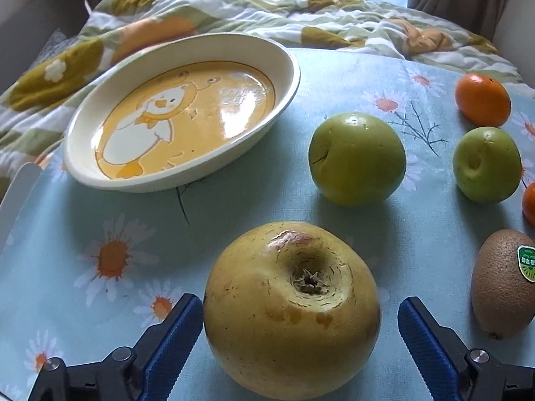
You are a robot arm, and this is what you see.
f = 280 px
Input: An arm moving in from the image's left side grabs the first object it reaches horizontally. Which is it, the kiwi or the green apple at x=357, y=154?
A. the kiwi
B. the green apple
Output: B. the green apple
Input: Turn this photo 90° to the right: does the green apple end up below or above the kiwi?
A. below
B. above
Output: B. above
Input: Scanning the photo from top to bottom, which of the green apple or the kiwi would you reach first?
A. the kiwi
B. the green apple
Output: B. the green apple
